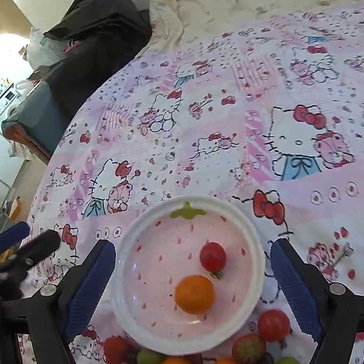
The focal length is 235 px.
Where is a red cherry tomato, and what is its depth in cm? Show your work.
Location: (213, 255)
Opposite edges: (202, 246), (223, 268)
Span in the image = √((223 - 202)² + (268 - 246)²) = 30 px
Physical span ≈ 3.4 cm
Distance = focal length · physical span / span in the image = 235 · 3.4 / 30 = 26.6 cm
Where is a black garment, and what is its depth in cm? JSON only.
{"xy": [95, 29], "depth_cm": 87.8}
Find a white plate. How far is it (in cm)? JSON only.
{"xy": [125, 262], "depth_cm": 29.8}
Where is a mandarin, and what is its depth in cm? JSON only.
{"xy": [195, 294], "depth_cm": 22.3}
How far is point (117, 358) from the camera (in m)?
0.204
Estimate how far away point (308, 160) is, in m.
0.268
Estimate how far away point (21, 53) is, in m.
2.134
